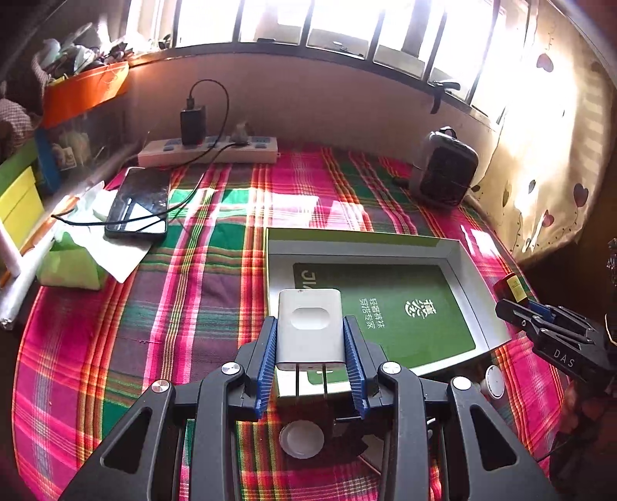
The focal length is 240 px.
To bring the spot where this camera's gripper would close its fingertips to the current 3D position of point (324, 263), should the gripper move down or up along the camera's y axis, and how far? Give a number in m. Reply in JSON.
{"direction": "up", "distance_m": 0.034}

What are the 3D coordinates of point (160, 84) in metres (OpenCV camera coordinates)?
(-0.319, -0.384, 0.329)

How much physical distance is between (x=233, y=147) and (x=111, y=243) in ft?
0.844

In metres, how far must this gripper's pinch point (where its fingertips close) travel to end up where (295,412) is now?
0.073

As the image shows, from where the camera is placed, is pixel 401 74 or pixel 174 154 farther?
pixel 401 74

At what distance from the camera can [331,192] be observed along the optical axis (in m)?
0.349

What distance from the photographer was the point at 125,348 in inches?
5.66

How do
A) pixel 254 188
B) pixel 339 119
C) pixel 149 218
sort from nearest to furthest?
pixel 149 218
pixel 254 188
pixel 339 119

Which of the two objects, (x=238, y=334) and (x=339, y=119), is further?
(x=339, y=119)

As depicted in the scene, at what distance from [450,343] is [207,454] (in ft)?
0.778

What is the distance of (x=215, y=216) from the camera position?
0.263m

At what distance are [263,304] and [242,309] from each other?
0.73 inches

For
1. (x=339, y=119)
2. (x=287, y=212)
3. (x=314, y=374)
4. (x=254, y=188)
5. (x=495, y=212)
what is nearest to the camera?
(x=314, y=374)

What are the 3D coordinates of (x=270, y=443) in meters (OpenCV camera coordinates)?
(-0.026, 0.124, 0.126)

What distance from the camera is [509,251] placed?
45.5 centimetres

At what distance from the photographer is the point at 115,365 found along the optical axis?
13.1cm

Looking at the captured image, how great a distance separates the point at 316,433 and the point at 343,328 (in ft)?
0.252

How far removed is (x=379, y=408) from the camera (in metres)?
0.062

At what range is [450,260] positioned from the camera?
279 millimetres

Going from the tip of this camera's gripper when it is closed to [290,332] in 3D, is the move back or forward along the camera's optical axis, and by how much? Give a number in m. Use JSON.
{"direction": "back", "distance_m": 0.018}

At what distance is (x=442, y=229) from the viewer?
346 millimetres

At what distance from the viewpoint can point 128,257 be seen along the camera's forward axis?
18.3 centimetres

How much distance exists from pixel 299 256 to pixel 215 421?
19.7cm

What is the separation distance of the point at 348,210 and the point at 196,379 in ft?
0.894

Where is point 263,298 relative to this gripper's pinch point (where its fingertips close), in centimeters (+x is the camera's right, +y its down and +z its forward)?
(-3.9, -0.3, 7.3)

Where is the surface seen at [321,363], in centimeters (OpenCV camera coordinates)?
(0.6, 4.8, 10.5)

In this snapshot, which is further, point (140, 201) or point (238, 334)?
point (140, 201)
